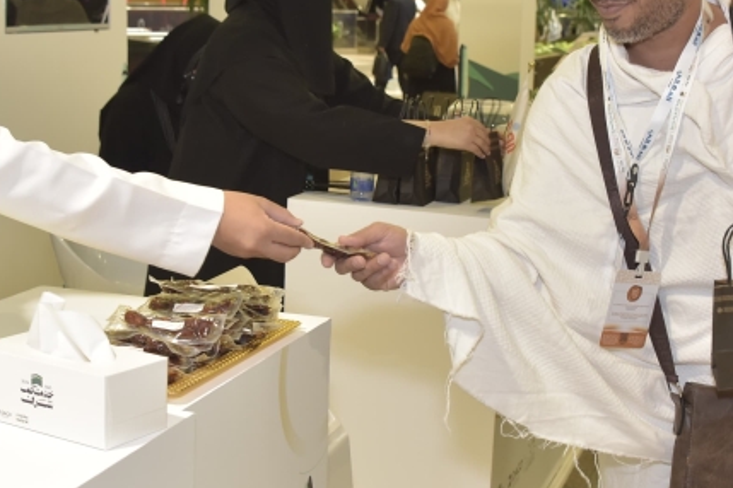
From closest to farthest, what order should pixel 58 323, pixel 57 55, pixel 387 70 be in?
pixel 58 323
pixel 57 55
pixel 387 70

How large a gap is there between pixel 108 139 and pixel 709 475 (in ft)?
9.12

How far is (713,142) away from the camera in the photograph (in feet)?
6.90

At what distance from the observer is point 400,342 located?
11.1 feet

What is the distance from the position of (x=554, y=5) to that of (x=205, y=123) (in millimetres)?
13385

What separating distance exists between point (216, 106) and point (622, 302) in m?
1.70

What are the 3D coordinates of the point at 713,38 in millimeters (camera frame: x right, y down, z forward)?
(566, -337, 2140)

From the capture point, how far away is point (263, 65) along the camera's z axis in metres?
3.43

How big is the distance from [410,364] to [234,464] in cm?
153

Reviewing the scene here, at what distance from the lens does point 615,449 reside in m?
2.16

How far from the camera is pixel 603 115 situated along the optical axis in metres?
2.17

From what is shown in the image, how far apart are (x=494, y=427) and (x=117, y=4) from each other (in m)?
3.88

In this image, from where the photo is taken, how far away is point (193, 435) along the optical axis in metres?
1.71

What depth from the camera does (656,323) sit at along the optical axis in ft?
7.08

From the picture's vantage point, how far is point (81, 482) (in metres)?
1.42

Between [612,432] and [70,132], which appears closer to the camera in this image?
[612,432]

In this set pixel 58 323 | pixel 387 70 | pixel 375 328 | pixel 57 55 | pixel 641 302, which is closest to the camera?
pixel 58 323

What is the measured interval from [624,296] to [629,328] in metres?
0.06

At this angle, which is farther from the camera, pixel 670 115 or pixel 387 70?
pixel 387 70

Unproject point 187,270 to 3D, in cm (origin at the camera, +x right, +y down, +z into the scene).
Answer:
(-27, 4, 195)

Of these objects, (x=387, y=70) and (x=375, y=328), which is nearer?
(x=375, y=328)

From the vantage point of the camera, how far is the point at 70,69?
20.1ft

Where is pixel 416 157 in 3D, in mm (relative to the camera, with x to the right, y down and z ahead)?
(126, -220, 3336)
